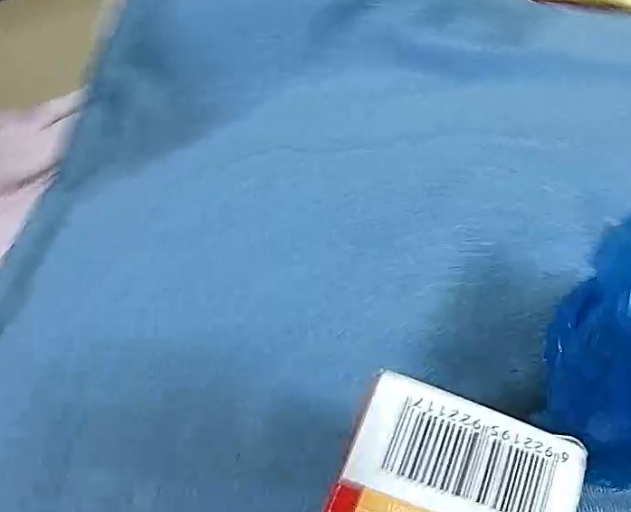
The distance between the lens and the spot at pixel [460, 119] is 29.9 cm.
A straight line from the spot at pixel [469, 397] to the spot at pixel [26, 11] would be 55.8 cm long.
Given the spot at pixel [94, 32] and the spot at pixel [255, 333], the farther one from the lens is the spot at pixel [94, 32].
